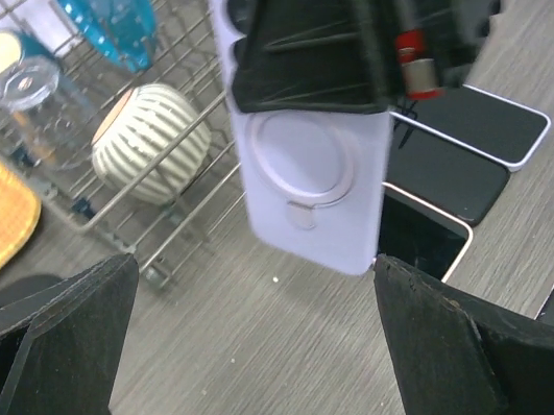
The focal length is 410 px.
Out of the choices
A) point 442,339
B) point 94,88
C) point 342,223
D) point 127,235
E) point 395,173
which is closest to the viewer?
point 442,339

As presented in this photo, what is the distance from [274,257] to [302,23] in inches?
10.79

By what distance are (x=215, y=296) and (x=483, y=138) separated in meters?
0.300

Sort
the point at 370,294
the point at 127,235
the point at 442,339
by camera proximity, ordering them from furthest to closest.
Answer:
the point at 127,235
the point at 370,294
the point at 442,339

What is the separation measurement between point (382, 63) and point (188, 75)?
0.468 meters

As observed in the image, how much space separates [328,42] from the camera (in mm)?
135

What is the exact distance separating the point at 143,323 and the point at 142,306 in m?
0.018

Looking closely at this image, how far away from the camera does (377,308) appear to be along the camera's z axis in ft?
1.141

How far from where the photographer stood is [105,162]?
1.061 ft

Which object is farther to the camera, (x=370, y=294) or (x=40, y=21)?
(x=40, y=21)

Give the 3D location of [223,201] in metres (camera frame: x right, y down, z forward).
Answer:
(-0.056, -0.006, 0.431)

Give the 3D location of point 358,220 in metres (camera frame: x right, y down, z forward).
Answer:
(0.038, 0.006, 0.194)

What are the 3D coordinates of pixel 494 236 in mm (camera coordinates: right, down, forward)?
(191, 25, 364)

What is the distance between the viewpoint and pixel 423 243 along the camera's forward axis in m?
0.361

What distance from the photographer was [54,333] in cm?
8.7

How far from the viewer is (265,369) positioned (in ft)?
1.104

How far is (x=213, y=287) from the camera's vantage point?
38.3 cm

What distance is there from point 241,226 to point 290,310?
0.100 metres

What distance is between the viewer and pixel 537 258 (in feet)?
1.140

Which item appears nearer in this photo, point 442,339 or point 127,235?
point 442,339

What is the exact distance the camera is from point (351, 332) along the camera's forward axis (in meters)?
0.341

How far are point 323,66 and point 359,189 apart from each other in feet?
0.198

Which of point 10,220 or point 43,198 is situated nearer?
point 43,198
